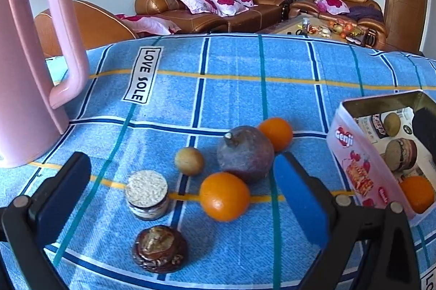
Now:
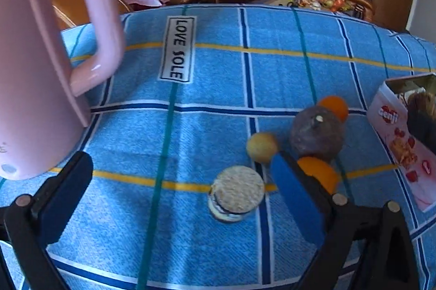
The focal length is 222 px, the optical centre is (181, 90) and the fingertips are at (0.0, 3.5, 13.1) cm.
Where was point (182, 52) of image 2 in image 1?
[146, 78]
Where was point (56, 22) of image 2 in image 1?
[42, 51]
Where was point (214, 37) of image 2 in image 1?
[174, 65]
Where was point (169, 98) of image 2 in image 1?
[126, 116]
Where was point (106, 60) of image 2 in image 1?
[74, 82]
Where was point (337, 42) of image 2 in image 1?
[303, 65]
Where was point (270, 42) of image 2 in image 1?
[228, 68]
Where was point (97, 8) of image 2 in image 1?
[64, 44]
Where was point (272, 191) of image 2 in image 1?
[191, 201]
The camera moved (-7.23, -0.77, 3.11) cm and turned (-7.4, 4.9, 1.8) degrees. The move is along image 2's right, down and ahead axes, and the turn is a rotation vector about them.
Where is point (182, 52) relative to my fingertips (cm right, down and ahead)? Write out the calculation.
Same point in image 1: (146, 78)
Lens distortion: small
With the camera's turn undone = (146, 78) rotated by (7.4, -4.9, -1.8) degrees = (125, 50)
Parallax in x = 125 - 182 = -57 px
Pixels from centre = 125 - 181 = -56 px
Depth = (focal length * move right - pixels from centre * move ahead) / parallax = (222 * (-7.23) - (-56) * 3.11) / (-57) = (-1605.06 - (-174.16)) / (-57) = -1430.9 / (-57) = 25.1 cm
Right of the camera = (x - centre x) * depth / focal length = (182 - 181) * 25.1 / 222 = 0.1 cm
Down from the camera = (y - centre y) * depth / focal length = (52 - 90) * 25.1 / 222 = -4.3 cm
Offset = (right, down, depth) - fingertips = (0.1, -4.3, 25.1) - (0.0, 3.5, 13.1) = (0.1, -7.8, 12.0) cm
Between the fingers? no
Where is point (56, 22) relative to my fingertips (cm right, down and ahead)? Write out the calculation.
Same point in image 1: (42, 51)
Lens distortion: too large to triangulate
Depth by eye ~ 15.9 cm
Right of the camera ~ -10.5 cm
Down from the camera ~ -5.8 cm
Offset = (right, down, depth) - fingertips = (-10.5, -5.8, 15.9) - (0.0, 3.5, 13.1) = (-10.5, -9.3, 2.8) cm
Between the fingers? no
